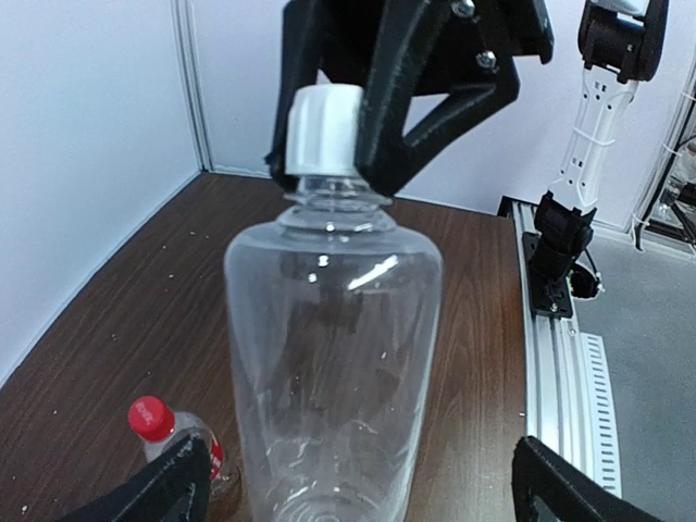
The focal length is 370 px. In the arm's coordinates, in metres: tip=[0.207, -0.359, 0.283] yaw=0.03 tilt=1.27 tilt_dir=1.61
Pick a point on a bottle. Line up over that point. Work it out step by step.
Bottle: pixel (334, 287)
Spot straight below the gripper: (361, 461)
Offset right in the picture ≈ -0.007 m
Offset up in the picture ≈ 0.025 m
Picture right, in the arm's axes = (cos(yaw), sin(yaw)) = (cos(0.03), sin(0.03)) = (1.000, 0.030)
Picture up, in the arm's axes = (-sin(yaw), cos(yaw)) = (-0.030, 1.000)
Move = offset right × picture right + offset up × picture up = -0.007 × (1.000, 0.030) + 0.025 × (-0.030, 1.000) = (-0.008, 0.025) m
Target = tip + move = (0.207, -0.359) + (-0.008, 0.025) = (0.199, -0.334) m
Length of the move = √((-0.008)² + 0.025²) = 0.026 m
Lined up already (within 0.02 m)? 0.026 ≥ 0.02, so no
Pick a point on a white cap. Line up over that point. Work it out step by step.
White cap: pixel (322, 125)
Spot straight below the gripper: (361, 461)
Offset right in the picture ≈ -0.010 m
Offset up in the picture ≈ 0.055 m
Picture right, in the arm's axes = (cos(yaw), sin(yaw)) = (cos(0.03), sin(0.03)) = (1.000, 0.030)
Picture up, in the arm's axes = (-sin(yaw), cos(yaw)) = (-0.030, 1.000)
Move = offset right × picture right + offset up × picture up = -0.010 × (1.000, 0.030) + 0.055 × (-0.030, 1.000) = (-0.012, 0.055) m
Target = tip + move = (0.207, -0.359) + (-0.012, 0.055) = (0.195, -0.304) m
Length of the move = √((-0.012)² + 0.055²) = 0.056 m
Lined up already (within 0.02 m)? 0.056 ≥ 0.02, so no
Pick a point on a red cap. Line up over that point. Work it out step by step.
Red cap: pixel (150, 419)
Spot straight below the gripper: (361, 461)
Offset right in the picture ≈ -0.143 m
Offset up in the picture ≈ 0.052 m
Picture right, in the arm's axes = (cos(yaw), sin(yaw)) = (cos(0.03), sin(0.03)) = (1.000, 0.030)
Picture up, in the arm's axes = (-sin(yaw), cos(yaw)) = (-0.030, 1.000)
Move = offset right × picture right + offset up × picture up = -0.143 × (1.000, 0.030) + 0.052 × (-0.030, 1.000) = (-0.145, 0.048) m
Target = tip + move = (0.207, -0.359) + (-0.145, 0.048) = (0.062, -0.311) m
Length of the move = √((-0.145)² + 0.048²) = 0.153 m
Lined up already (within 0.02 m)? 0.153 ≥ 0.02, so no
